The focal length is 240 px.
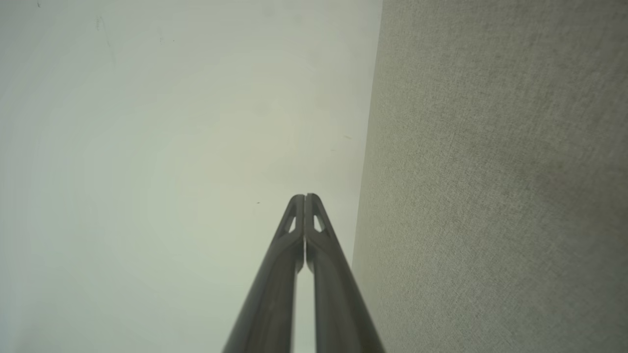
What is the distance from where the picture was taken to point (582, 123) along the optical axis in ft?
0.34
